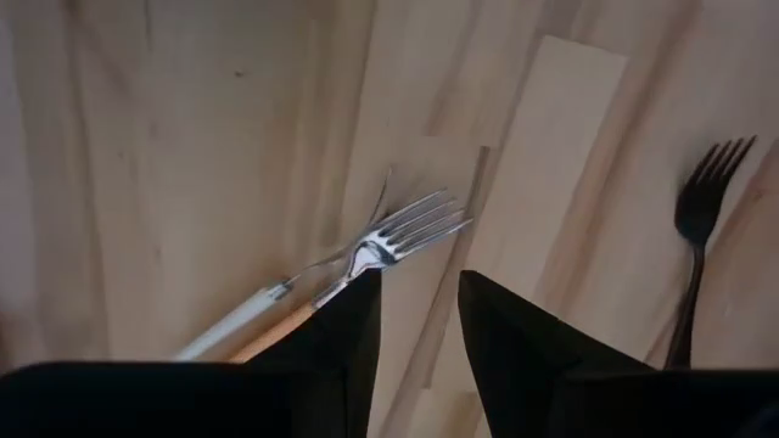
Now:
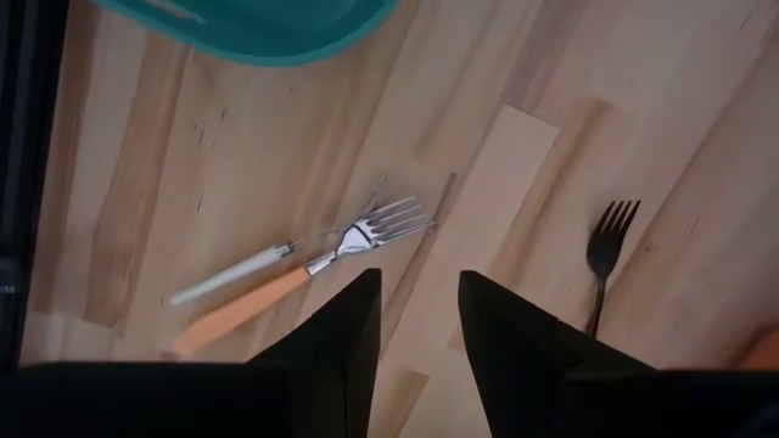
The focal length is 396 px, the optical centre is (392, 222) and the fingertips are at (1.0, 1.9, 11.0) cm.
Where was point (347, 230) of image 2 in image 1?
[356, 249]
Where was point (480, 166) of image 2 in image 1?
[520, 130]
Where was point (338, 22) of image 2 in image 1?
out of view
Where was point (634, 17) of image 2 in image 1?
out of view
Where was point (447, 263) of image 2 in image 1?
[492, 265]
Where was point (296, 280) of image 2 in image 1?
[301, 318]
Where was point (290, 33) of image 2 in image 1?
out of view
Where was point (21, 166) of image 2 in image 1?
out of view
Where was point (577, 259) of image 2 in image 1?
[664, 227]
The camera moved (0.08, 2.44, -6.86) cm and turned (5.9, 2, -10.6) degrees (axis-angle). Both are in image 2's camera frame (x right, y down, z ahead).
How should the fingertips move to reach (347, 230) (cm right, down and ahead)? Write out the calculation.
Match in image 1: (356, 249)
Lens distortion: small
Without the rotation = (356, 249) rotated by (-5.9, -2, 10.6) degrees = (333, 282)
Shift in y = 282 - 230 = 52 px
Pixels from centre = 282 - 222 = 60 px
Depth = (focal length * move down - pixels from centre * move ahead) / shift = (396 * 2.44 - 60 * (-6.86)) / 52 = (966.24 - (-411.6)) / 52 = 1377.84 / 52 = 26.5 cm
Right of the camera = (x - centre x) * depth / focal length = (347 - 392) * 26.5 / 396 = -3.0 cm
Down from the camera = (y - centre y) * depth / focal length = (230 - 222) * 26.5 / 396 = 0.5 cm
Offset = (right, down, depth) - fingertips = (-3.0, 0.5, 26.5) - (1.0, 1.9, 11.0) = (-4.0, -1.4, 15.5) cm
Between the fingers? no
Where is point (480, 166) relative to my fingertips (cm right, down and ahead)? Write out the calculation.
Match in image 1: (520, 130)
Lens distortion: small
Without the rotation = (520, 130) rotated by (-5.9, -2, 10.6) degrees = (514, 196)
Shift in x = 514 - 480 = 34 px
Pixels from centre = 514 - 392 = 122 px
Depth = (focal length * move right - pixels from centre * move ahead) / shift = (396 * 0.08 - 122 * (-6.86)) / 34 = (31.68 - (-836.92)) / 34 = 868.6 / 34 = 25.5 cm
Right of the camera = (x - centre x) * depth / focal length = (480 - 392) * 25.5 / 396 = 5.7 cm
Down from the camera = (y - centre y) * depth / focal length = (166 - 222) * 25.5 / 396 = -3.6 cm
Offset = (right, down, depth) - fingertips = (5.7, -3.6, 25.5) - (1.0, 1.9, 11.0) = (4.7, -5.5, 14.5) cm
Between the fingers? no
